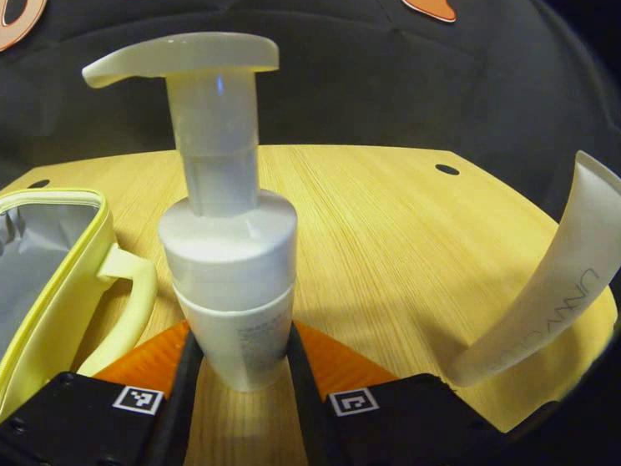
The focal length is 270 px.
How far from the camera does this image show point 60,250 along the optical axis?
0.666 feet

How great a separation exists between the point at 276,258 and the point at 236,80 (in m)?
0.058

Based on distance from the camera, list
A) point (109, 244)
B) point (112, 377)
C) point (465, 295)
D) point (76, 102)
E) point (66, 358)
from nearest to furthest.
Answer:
point (112, 377), point (66, 358), point (109, 244), point (465, 295), point (76, 102)

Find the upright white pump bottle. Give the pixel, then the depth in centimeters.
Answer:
[230, 244], 7.3 centimeters

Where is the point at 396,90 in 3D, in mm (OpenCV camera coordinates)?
(205, -330, 476)

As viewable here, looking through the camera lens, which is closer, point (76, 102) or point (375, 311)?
point (375, 311)

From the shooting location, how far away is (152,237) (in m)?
0.266

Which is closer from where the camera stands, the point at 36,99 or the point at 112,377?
the point at 112,377

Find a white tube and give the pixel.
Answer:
[556, 285]

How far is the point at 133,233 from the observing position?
267 mm

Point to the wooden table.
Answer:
(381,225)

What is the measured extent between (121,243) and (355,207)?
0.303m

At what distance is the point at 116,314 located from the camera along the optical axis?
173 millimetres

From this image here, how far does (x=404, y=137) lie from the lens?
1.898ft

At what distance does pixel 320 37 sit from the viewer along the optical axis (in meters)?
0.361

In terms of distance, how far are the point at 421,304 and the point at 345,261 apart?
0.093 metres

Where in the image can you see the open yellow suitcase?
(5, 301)

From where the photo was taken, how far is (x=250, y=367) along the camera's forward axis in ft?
0.382

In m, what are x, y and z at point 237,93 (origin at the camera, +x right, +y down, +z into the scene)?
(-0.017, -0.041, 0.059)

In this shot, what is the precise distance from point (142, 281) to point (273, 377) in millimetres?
109

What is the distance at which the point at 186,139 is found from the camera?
62 mm
